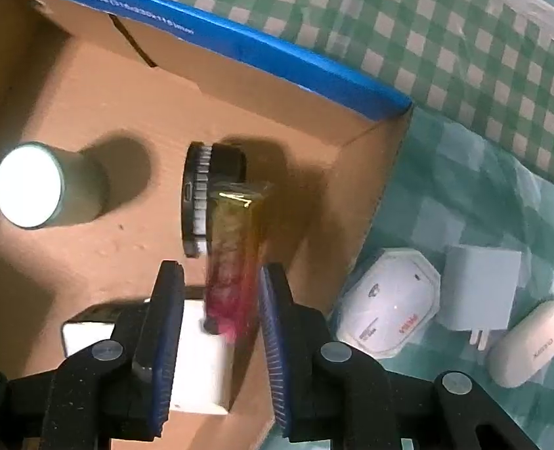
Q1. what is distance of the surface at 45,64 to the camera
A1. ~22.9 cm

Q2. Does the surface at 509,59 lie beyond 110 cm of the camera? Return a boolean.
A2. false

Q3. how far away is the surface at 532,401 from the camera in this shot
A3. ~26.7 cm

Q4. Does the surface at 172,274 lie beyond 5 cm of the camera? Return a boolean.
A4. true

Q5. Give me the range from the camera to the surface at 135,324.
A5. ~9.2 cm

